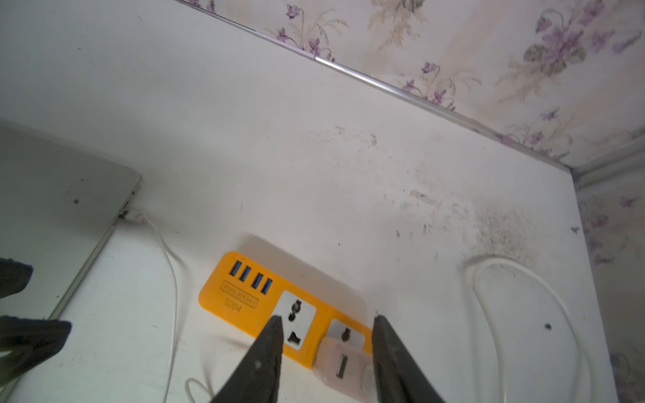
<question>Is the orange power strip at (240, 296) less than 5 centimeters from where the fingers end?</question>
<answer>no</answer>
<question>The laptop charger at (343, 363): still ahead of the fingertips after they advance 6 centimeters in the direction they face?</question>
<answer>no</answer>
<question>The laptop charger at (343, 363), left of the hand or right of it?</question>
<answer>right</answer>
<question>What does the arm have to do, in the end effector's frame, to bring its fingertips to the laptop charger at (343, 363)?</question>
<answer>1.3 centimeters right, then 7.1 centimeters down, then 2.8 centimeters forward</answer>
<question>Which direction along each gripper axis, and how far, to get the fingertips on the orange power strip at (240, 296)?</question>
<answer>7.2 centimeters left, then 6.8 centimeters down, then 7.6 centimeters forward</answer>
